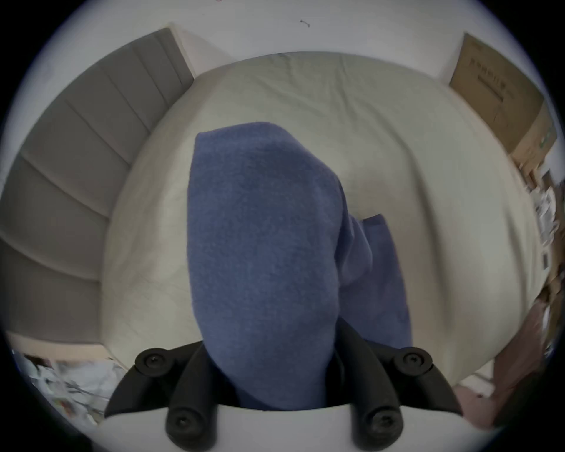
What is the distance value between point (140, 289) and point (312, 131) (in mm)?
406

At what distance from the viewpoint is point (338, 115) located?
260 millimetres

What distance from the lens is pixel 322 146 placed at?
0.780 ft

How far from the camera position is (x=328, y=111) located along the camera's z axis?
0.877 ft

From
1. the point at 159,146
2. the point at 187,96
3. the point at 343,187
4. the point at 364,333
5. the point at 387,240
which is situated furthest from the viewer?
the point at 187,96

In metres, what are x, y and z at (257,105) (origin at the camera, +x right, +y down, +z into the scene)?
(-0.057, -0.272, 0.310)

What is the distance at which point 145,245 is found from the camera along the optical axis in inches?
9.30

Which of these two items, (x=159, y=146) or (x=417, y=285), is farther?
(x=159, y=146)

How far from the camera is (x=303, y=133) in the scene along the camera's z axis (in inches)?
9.98

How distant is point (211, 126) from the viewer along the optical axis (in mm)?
311

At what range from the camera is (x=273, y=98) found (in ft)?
1.02

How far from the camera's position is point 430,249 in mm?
160

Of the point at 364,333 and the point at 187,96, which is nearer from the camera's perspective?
the point at 364,333

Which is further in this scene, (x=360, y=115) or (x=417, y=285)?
(x=360, y=115)

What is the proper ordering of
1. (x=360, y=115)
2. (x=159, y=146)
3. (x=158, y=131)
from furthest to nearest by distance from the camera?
(x=158, y=131) → (x=159, y=146) → (x=360, y=115)

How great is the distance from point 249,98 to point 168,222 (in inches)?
13.40

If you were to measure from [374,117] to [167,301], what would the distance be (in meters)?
0.48

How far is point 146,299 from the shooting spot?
0.20 metres

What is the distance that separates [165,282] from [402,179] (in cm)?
38.6

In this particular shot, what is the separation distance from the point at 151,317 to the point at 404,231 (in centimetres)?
39.5

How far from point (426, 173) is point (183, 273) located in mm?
401

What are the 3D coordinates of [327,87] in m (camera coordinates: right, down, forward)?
(0.110, -0.341, 0.306)

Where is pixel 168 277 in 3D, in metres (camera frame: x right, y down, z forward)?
(-0.173, 0.077, 0.209)
